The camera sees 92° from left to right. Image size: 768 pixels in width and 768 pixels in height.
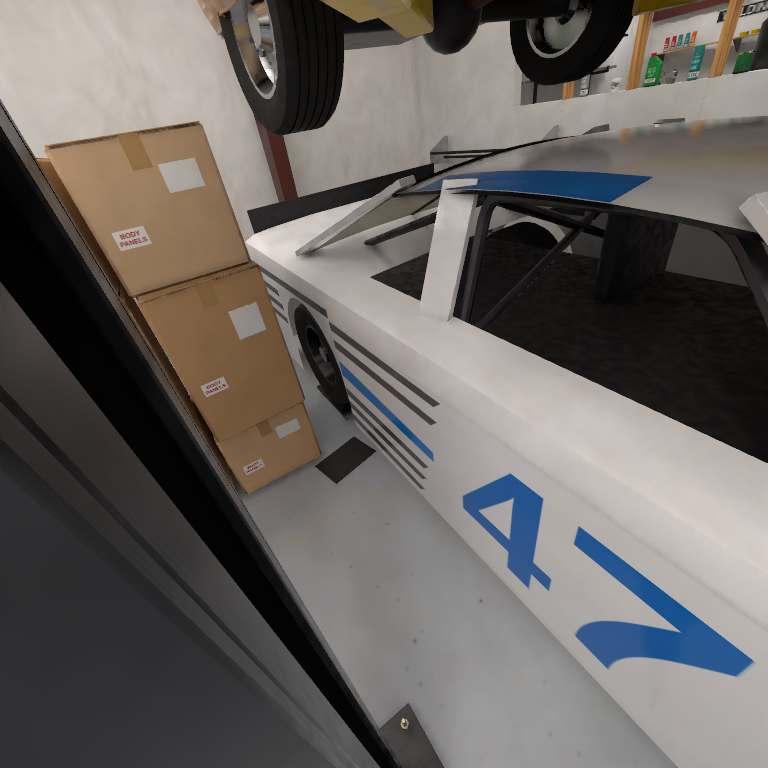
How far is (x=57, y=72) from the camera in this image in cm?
333.1

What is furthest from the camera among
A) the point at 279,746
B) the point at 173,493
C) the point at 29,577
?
the point at 173,493

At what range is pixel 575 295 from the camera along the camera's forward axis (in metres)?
1.803

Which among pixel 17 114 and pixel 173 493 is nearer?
pixel 173 493

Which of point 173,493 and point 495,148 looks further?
point 495,148

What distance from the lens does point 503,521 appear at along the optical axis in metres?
1.145

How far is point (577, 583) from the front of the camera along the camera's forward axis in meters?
0.953

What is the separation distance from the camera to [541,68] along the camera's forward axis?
6.301 ft

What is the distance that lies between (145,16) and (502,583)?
542.0cm

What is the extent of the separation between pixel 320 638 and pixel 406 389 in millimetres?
940

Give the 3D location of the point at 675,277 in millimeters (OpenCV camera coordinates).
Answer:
(1420, -519, 1798)

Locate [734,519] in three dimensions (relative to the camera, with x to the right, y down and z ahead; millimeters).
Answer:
(588, 227, 619)

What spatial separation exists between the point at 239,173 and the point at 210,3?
343.6 cm

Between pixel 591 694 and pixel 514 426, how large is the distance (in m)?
0.947

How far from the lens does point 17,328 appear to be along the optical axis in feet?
0.257

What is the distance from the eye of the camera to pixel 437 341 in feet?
3.902

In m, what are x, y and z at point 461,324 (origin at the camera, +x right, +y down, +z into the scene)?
(0.257, -0.197, 1.225)

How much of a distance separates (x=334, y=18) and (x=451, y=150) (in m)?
4.615

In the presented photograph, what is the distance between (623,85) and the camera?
7.145 m

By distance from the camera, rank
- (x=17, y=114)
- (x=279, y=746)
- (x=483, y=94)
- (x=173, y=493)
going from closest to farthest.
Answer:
(x=279, y=746), (x=173, y=493), (x=17, y=114), (x=483, y=94)

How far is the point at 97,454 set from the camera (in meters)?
0.086

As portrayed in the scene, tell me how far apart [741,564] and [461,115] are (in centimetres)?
550.1

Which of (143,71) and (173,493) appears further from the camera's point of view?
(143,71)
